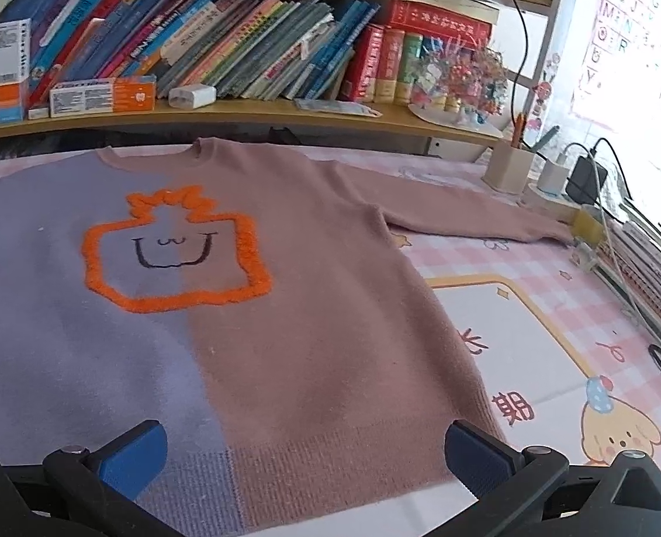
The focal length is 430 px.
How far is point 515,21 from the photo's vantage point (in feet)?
2.425

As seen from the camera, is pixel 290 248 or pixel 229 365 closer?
pixel 229 365

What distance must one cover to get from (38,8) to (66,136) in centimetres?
23.9

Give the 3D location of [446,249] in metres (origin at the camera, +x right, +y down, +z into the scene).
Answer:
(0.116, -0.021, 0.426)

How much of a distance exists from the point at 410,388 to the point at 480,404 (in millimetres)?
44

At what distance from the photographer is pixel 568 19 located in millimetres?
585

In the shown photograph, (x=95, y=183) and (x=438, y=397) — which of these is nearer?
(x=438, y=397)

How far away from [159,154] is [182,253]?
0.238 m

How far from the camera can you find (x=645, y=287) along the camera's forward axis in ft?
1.324

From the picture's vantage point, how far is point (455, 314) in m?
0.338

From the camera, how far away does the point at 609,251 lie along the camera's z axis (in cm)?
45.1

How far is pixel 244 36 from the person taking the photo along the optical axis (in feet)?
1.866

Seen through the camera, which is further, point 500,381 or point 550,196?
point 550,196

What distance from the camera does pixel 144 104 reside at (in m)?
0.520

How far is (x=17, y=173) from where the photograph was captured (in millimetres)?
388

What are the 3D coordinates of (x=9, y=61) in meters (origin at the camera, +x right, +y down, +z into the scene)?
(-0.405, -0.288, 0.406)

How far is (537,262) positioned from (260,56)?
47.1 centimetres
